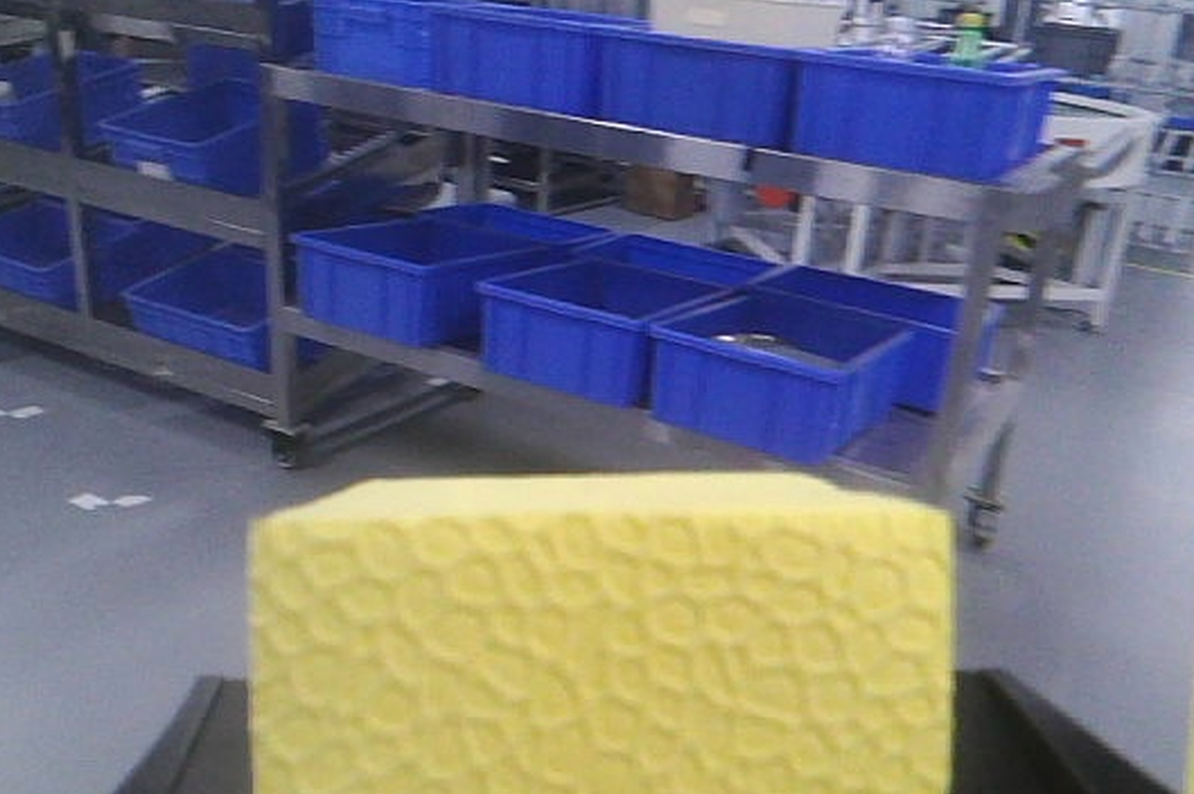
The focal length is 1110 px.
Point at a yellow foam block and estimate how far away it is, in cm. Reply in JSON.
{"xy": [603, 596], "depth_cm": 8.2}
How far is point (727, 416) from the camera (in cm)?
195.3
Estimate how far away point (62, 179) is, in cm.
269.4
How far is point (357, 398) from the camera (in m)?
2.833
